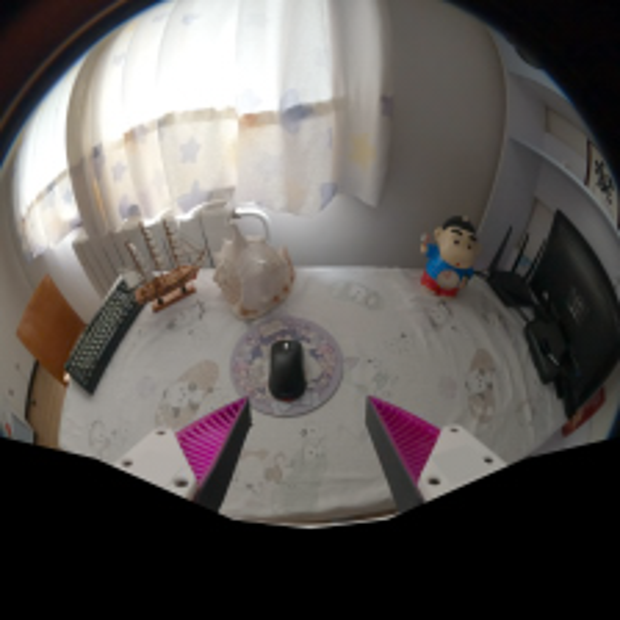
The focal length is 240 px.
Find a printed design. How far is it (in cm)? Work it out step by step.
Position in the image: (322, 352)
Opposite edges: (231, 365), (341, 365)
Span in pixels = 341 − 231 = 110 px
Physical span ≈ 22.1 cm
Distance = focal length × physical span / span in pixels = 240 × 22.1 / 110 = 48.2 cm
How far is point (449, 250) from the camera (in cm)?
49.6
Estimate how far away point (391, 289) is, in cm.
61.9
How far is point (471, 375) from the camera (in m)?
0.449
